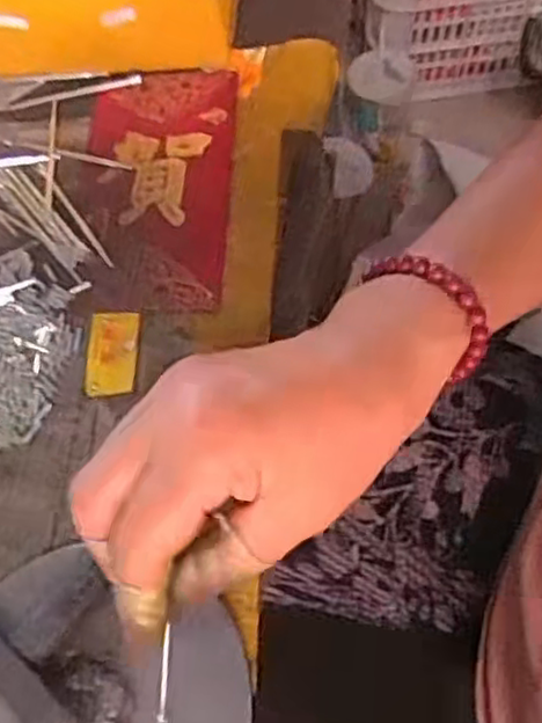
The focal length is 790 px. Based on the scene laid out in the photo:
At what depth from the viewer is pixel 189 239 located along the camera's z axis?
0.422 m

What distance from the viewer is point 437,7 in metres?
1.101

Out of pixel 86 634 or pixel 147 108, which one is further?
pixel 147 108

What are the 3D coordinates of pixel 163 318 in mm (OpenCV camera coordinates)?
(-55, -22, 403)

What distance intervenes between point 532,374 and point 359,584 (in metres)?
0.178

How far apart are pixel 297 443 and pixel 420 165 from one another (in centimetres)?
75.8

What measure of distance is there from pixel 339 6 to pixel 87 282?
0.822 meters

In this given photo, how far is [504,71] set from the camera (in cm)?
120.2

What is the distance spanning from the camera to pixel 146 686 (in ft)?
1.040

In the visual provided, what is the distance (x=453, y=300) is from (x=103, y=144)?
0.246 m

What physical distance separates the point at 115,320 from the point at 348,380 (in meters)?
0.164

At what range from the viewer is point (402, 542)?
48.7cm

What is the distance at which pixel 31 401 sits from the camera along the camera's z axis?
386 mm

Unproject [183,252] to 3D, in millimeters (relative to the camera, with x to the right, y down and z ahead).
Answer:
(-47, -58, 419)

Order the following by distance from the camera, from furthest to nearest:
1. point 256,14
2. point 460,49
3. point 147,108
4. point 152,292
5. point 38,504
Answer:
point 460,49, point 256,14, point 147,108, point 152,292, point 38,504

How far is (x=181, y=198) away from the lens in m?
0.433

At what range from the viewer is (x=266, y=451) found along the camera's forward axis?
270 millimetres

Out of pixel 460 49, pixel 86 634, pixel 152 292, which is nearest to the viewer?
pixel 86 634

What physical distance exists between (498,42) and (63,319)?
0.987m

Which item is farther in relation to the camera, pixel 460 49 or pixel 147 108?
pixel 460 49

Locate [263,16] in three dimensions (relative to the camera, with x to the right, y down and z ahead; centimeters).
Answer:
(-1.0, -46.7, 105.7)

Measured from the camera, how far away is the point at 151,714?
31.2 cm

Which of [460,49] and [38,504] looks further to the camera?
[460,49]
